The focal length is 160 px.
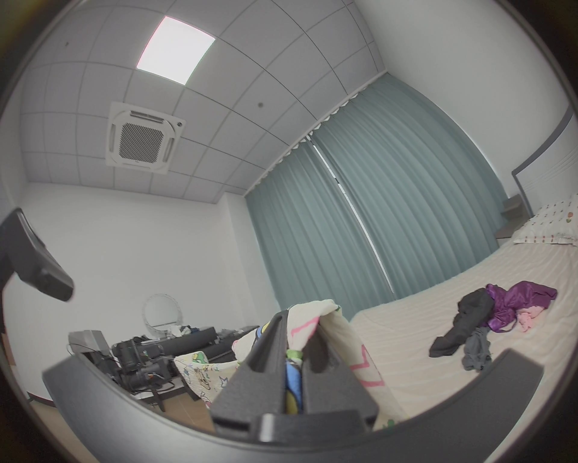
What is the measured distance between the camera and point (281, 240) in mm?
2460

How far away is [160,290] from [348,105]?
365.3 cm

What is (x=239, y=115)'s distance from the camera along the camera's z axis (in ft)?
5.305

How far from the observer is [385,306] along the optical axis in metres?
1.213

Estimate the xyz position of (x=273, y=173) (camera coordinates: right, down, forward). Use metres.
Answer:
(-0.272, -1.045, 2.668)

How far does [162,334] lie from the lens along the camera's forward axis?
1.339 meters

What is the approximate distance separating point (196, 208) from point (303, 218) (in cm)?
202.0

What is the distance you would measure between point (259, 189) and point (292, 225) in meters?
1.087

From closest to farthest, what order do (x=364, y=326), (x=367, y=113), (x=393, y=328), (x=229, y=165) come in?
(x=393, y=328)
(x=364, y=326)
(x=367, y=113)
(x=229, y=165)

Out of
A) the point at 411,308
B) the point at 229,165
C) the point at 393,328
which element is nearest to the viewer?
the point at 393,328

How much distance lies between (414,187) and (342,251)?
109.0 cm

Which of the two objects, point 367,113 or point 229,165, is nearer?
point 367,113

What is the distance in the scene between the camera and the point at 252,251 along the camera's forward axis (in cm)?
260.7

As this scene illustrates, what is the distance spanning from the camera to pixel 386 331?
0.775 meters

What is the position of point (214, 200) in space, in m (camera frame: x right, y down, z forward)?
(-1.498, -0.625, 2.929)

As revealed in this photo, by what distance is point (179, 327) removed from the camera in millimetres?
1422

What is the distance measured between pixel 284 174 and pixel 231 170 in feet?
2.907

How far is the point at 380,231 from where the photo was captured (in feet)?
5.123

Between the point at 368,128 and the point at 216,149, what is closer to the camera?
the point at 368,128

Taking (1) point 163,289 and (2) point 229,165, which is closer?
(1) point 163,289

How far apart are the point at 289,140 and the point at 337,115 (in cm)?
84.3

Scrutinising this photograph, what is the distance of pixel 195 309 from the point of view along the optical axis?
1.837m

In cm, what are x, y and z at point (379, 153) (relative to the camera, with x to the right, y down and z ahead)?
(107.6, -92.9, 156.3)
